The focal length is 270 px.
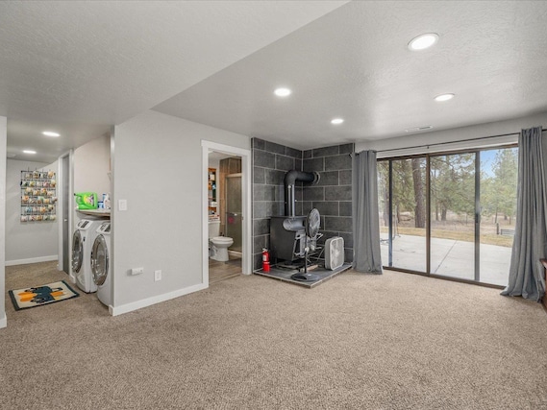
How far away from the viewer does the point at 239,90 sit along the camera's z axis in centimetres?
252

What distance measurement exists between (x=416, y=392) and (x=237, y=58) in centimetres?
231

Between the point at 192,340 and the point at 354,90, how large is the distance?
2678mm

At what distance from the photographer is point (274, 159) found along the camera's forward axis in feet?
15.9

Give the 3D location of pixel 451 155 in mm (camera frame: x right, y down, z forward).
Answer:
(2668, -751, 4027)

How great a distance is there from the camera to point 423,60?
6.47 ft

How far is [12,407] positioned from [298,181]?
4.42 metres

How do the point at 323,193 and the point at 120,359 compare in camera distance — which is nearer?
the point at 120,359

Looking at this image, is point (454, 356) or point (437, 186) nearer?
point (454, 356)

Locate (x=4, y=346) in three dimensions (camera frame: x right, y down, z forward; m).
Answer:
(-2.23, 1.17, 2.26)

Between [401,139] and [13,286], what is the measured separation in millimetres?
6136

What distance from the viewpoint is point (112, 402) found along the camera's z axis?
1.62 m

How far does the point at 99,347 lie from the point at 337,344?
6.44 ft

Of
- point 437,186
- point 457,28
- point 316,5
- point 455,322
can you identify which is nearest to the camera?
point 316,5

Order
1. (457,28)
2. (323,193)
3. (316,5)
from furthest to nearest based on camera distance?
(323,193)
(457,28)
(316,5)

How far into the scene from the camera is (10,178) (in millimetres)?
5130

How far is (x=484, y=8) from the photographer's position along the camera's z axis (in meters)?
1.44

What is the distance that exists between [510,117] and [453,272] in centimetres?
225

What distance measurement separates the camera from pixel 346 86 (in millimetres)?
2453

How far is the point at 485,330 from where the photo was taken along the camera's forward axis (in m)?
2.45

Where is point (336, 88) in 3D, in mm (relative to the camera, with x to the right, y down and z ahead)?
(587, -1077, 2493)

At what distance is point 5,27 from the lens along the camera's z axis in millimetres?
1294

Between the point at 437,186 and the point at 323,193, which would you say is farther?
the point at 323,193
